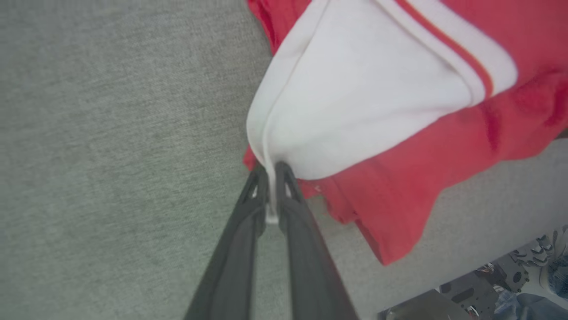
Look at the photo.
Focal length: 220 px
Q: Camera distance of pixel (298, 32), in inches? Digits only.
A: 3.8
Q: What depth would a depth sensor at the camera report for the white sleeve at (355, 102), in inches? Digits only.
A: 3.8
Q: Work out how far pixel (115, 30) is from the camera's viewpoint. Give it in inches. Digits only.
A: 3.7
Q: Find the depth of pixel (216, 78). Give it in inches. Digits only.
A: 4.0
